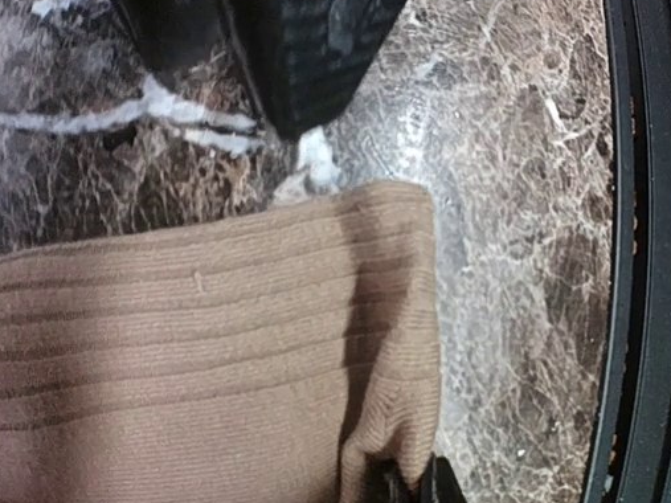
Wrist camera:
| the plain tan sock lateral offset from jaws | left: 0.043 meters |
| the plain tan sock camera distance | 0.082 meters |
| up/down move to align with the plain tan sock (tool frame) | up: 0.024 meters |
